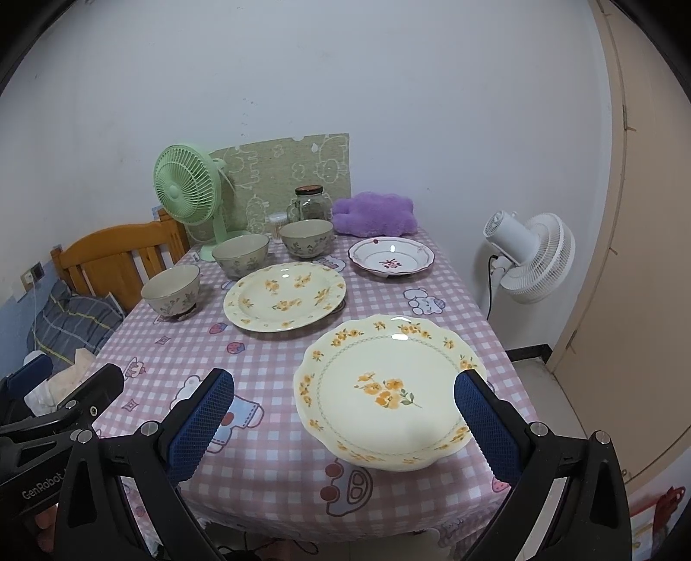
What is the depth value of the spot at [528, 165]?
I'd estimate 65.1 centimetres.
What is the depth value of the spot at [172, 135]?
I'd estimate 59.2 centimetres.
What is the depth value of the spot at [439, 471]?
I'd estimate 20.9 centimetres.
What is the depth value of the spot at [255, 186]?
I'd estimate 71.4 centimetres.
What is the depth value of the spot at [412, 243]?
I'd estimate 58.8 centimetres.
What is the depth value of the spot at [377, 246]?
I'd estimate 60.3 centimetres.
